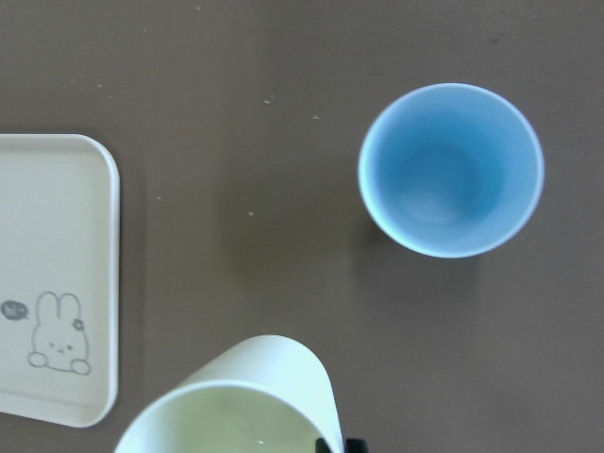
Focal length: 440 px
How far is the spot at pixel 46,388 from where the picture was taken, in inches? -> Estimated at 14.0 inches.
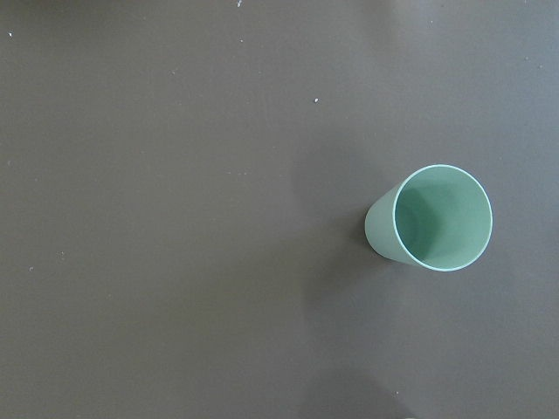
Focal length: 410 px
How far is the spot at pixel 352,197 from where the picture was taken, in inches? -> Estimated at 14.4 inches.
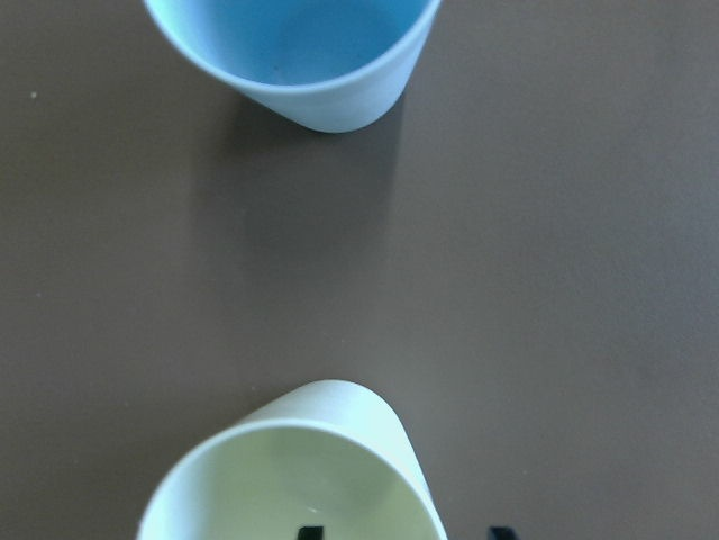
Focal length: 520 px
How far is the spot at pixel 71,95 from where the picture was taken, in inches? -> Estimated at 8.2 inches.
